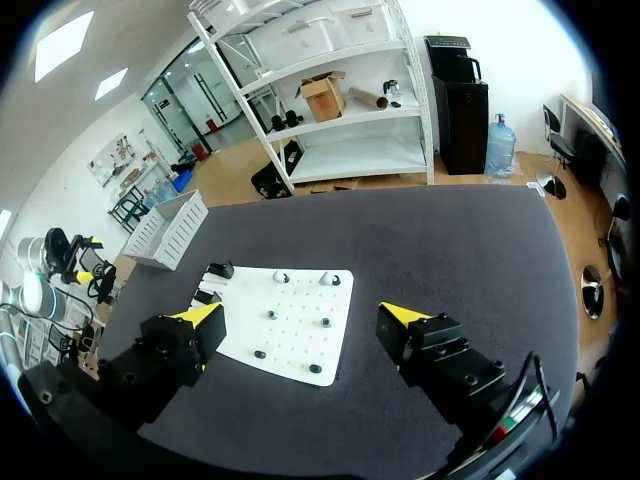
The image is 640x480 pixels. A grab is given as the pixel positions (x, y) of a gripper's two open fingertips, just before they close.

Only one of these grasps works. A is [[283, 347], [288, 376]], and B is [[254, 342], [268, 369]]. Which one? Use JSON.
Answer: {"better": "B", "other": "misses"}

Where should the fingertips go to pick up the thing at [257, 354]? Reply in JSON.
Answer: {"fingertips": [[254, 345], [268, 365]]}

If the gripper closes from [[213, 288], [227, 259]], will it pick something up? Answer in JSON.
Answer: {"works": true}

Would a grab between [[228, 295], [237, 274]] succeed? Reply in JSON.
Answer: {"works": false, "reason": "finger_hits_object"}

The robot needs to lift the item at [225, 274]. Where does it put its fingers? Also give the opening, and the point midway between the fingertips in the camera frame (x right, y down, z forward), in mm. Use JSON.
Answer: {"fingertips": [[217, 289], [231, 259]], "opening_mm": 67, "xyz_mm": [-159, 77, 378]}

